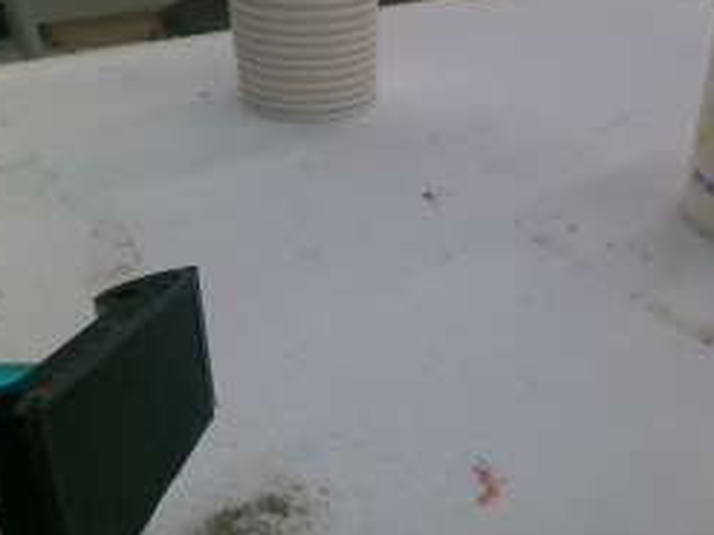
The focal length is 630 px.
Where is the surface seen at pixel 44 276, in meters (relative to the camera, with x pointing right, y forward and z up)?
(-0.100, 0.216, -0.003)

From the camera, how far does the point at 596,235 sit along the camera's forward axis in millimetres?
233

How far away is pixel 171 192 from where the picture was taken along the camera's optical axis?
0.262m

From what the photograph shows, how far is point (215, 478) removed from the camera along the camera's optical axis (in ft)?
0.493

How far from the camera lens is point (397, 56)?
402mm

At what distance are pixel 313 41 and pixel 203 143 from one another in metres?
0.069

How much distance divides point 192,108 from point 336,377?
20.6 cm

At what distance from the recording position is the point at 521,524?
0.136 metres

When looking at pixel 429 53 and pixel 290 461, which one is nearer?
pixel 290 461

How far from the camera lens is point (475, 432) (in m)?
0.158

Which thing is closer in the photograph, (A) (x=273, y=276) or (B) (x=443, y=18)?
(A) (x=273, y=276)

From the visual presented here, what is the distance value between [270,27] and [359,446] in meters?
0.213

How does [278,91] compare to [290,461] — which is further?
[278,91]

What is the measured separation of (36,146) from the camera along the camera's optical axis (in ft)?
0.968

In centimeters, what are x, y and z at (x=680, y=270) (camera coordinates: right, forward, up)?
(11.7, 21.4, -0.1)

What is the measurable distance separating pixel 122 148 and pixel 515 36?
29.0 centimetres

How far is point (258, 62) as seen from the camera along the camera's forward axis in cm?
30.9

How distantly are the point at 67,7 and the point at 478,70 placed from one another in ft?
5.243

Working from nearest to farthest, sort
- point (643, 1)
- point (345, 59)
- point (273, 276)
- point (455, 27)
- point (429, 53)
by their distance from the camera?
point (273, 276) < point (345, 59) < point (429, 53) < point (455, 27) < point (643, 1)

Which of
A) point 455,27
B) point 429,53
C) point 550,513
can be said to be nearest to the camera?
point 550,513

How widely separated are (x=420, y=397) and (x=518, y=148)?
167 millimetres

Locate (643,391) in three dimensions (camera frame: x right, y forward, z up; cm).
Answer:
(8.1, 16.8, -3.5)

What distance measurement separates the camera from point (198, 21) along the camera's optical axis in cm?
120.3
